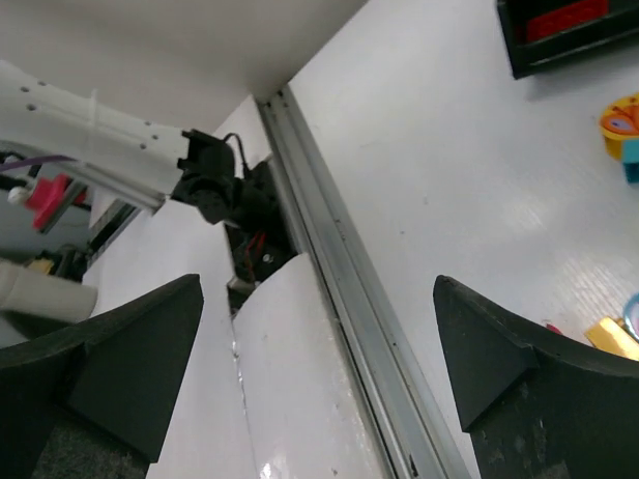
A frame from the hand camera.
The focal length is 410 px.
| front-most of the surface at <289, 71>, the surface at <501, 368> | surface at <501, 368> |
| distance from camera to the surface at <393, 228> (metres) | 0.430 |
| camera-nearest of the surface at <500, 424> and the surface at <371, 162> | surface at <500, 424> |
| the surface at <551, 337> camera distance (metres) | 0.087 |
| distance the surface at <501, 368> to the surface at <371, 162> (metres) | 0.419 |
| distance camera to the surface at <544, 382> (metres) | 0.072 |
